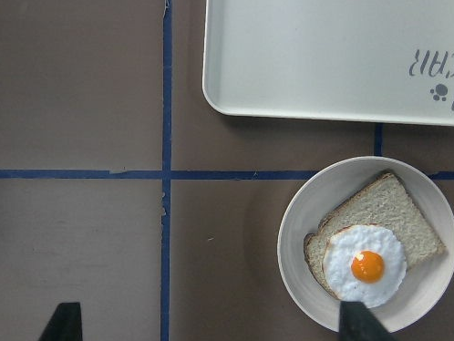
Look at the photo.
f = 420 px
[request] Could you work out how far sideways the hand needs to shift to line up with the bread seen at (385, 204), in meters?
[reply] About 0.216 meters right, I think.
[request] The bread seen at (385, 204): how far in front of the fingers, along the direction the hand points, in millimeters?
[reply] Estimated 302 millimeters.
